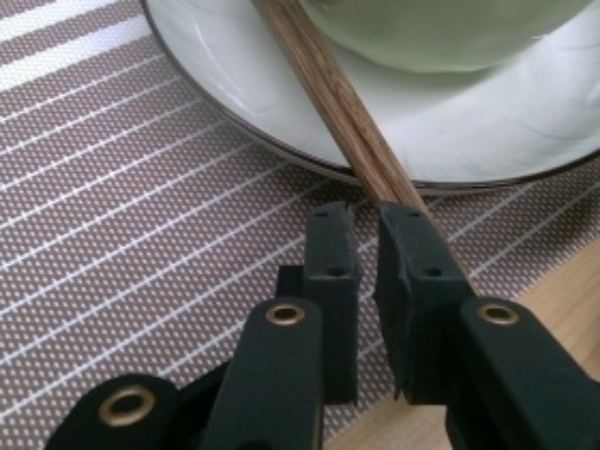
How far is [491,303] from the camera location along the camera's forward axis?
73 millimetres

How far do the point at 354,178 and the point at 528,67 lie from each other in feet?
0.340

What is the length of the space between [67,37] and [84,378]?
124 millimetres

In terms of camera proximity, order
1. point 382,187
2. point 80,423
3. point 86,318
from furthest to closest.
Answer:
1. point 86,318
2. point 382,187
3. point 80,423

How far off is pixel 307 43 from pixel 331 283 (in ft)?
0.221

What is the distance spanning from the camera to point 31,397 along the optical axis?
0.121 m

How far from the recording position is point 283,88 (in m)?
0.158

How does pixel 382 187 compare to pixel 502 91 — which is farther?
pixel 502 91

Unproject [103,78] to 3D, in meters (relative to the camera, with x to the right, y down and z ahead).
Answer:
(-0.069, -0.052, 0.166)

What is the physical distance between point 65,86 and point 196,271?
0.084 meters

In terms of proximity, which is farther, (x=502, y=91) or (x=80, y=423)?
(x=502, y=91)

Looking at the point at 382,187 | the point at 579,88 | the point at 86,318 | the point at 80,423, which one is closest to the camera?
the point at 80,423

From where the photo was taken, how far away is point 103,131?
0.156 m

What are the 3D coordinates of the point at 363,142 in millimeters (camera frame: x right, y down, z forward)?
(15, -19, 106)

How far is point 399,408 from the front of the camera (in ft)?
0.403

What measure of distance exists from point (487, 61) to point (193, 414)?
0.413ft

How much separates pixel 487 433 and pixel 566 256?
102 mm

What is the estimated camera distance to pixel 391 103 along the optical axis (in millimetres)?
157

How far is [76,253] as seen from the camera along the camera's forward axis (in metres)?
0.138

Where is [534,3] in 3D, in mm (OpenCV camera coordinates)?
(57, -54, 109)

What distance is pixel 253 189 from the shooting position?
0.149 metres

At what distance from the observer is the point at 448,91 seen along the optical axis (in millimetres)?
160

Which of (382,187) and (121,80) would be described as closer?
(382,187)
